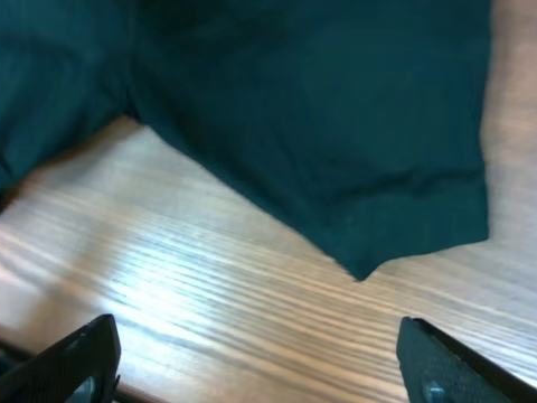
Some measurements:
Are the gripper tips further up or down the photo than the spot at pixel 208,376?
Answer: up
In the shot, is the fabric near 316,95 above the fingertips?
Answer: yes
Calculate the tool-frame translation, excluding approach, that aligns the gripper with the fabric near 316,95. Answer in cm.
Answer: right: 4.1, then up: 2.3
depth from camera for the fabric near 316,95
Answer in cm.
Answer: 31.3
